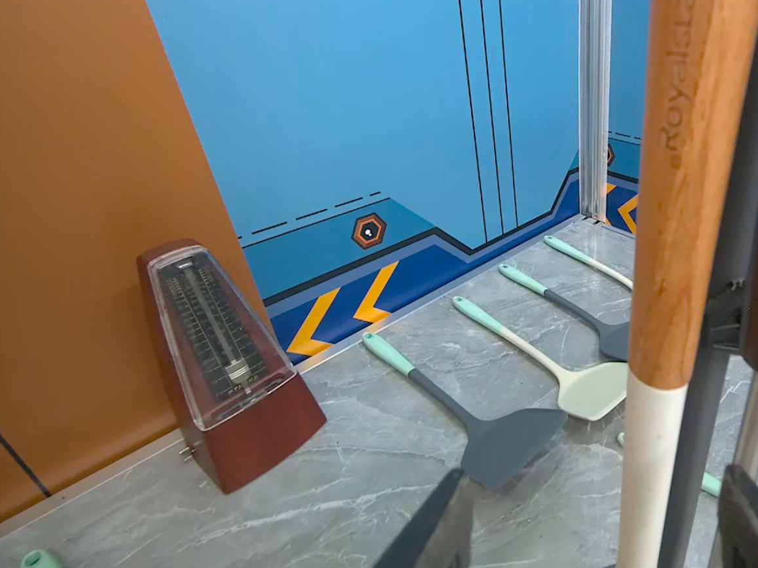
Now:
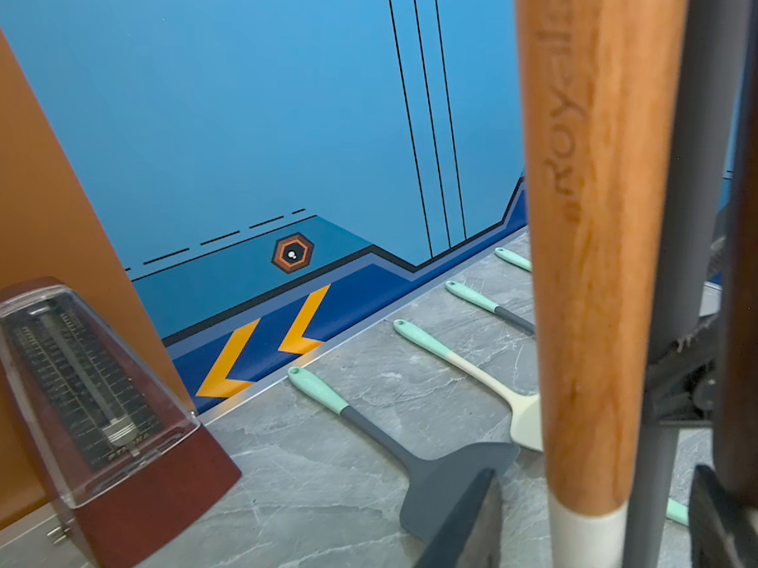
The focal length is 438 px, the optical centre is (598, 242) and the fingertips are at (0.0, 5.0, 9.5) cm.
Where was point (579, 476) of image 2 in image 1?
[657, 354]
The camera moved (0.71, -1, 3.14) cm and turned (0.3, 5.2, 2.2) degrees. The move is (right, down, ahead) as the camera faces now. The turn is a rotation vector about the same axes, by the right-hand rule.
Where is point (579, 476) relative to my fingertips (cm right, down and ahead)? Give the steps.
Same point in image 1: (657, 354)
Lens distortion: small
Without the rotation = (657, 354) rotated by (-0.3, -5.2, -2.2) degrees = (621, 354)
Disparity in y = 354 − 476 = -122 px
Pixels from centre = 354 − 242 = 112 px
Depth = (focal length × move down − pixels from centre × move ahead) / disparity = (438 × (-1) − 112 × 3.14) / (-122) = (-438 − 351.68) / (-122) = -789.68 / (-122) = 6.5 cm
Right of the camera ≈ -0.3 cm
Down from the camera ≈ 3.3 cm
From the fingertips = (right, down, depth) − fingertips = (-0.3, 3.3, 6.5) − (0.0, 5.0, 9.5) = (-0.3, -1.7, -3.0) cm
If I closed now, would that point be between the fingertips? no
